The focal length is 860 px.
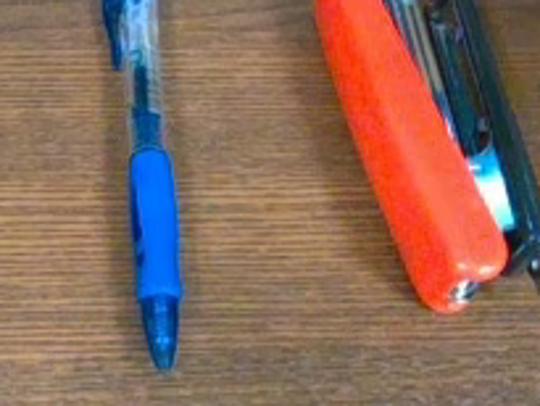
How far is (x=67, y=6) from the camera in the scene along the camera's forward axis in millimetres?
255

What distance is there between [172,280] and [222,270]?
1.9cm

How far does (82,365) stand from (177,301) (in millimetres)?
27

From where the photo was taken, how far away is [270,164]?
0.24 metres

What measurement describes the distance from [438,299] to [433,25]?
83 millimetres

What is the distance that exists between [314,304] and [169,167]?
5.0 centimetres

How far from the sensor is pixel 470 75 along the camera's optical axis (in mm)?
250

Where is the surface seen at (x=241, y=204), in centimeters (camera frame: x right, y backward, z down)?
(-0.9, -23.2, 0.0)

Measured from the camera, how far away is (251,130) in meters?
0.24

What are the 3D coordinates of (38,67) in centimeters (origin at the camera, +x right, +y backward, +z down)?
(-6.7, -24.1, -4.0)

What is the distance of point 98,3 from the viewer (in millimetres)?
258

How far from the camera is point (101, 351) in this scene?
0.20 meters

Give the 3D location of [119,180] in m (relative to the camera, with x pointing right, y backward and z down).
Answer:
(-0.040, -0.227, -0.006)

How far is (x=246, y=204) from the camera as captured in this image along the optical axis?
0.23 meters

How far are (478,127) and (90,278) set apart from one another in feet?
0.35

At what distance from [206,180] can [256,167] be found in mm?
15

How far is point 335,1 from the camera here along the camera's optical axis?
0.829ft

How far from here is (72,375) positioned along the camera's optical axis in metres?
0.20
